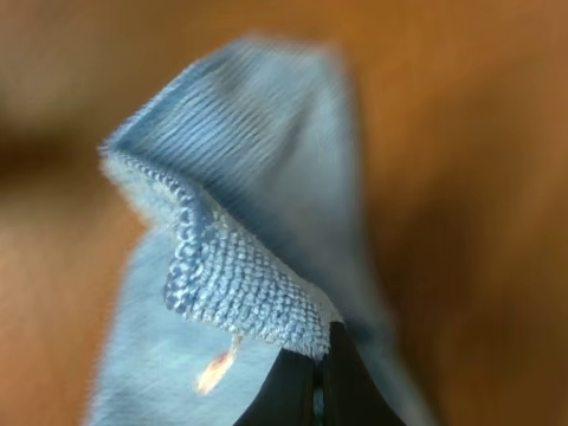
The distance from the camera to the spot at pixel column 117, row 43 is 15.8 centimetres.
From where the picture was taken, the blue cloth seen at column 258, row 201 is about 17.4 centimetres away.
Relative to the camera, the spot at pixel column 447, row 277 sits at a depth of 20.0 centimetres.
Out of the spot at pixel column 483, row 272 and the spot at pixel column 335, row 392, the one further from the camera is the spot at pixel column 483, row 272.
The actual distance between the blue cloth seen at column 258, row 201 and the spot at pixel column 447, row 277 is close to 11.0 centimetres.
